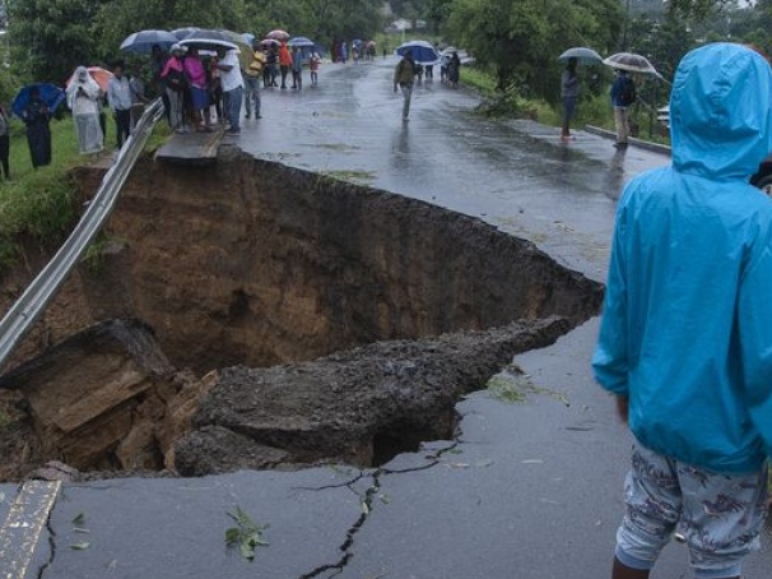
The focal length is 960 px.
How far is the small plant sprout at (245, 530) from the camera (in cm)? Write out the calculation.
Endpoints: (226, 512), (266, 545)
Physical size ≈ 22.1 cm
Size in pixels = √((266 - 226)² + (545 - 512)²) = 52 px
Distance = focal length · physical size / size in pixels = 960 · 22.1 / 52 = 408.0 cm
